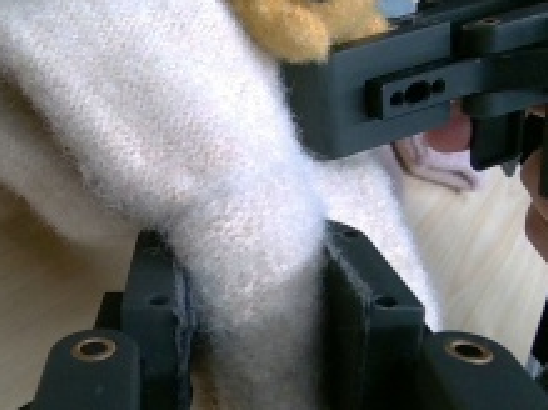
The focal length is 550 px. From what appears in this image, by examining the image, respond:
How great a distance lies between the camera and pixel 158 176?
0.287 ft

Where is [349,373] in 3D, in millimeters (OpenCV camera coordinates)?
(11, 25, 80)

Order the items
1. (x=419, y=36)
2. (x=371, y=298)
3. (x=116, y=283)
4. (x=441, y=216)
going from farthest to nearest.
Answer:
(x=441, y=216) > (x=116, y=283) > (x=419, y=36) > (x=371, y=298)

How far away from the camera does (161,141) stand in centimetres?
8.7

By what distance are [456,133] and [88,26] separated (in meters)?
0.12

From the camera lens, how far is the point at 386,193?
0.14 m

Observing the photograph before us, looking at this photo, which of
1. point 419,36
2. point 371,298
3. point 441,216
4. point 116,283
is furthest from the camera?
point 441,216

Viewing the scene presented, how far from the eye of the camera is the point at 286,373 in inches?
3.43

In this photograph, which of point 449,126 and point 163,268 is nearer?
point 163,268

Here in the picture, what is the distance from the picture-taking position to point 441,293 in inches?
11.38

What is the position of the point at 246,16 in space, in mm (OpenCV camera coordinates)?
(-5, -33, 96)

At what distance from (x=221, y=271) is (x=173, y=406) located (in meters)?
0.02

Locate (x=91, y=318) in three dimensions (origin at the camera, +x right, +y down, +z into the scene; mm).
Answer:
(-52, 32, 148)

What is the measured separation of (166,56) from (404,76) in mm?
57

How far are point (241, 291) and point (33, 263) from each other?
0.08m

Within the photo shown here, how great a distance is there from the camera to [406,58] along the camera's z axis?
124 mm

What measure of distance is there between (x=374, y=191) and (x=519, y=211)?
31.5 cm

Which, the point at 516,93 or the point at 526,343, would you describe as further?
the point at 526,343

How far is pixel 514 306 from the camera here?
1.128 feet

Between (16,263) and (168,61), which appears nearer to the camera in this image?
(168,61)

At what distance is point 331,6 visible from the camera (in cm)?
11.9

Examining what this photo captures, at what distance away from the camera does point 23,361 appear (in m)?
0.13

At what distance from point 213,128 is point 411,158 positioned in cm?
23.2
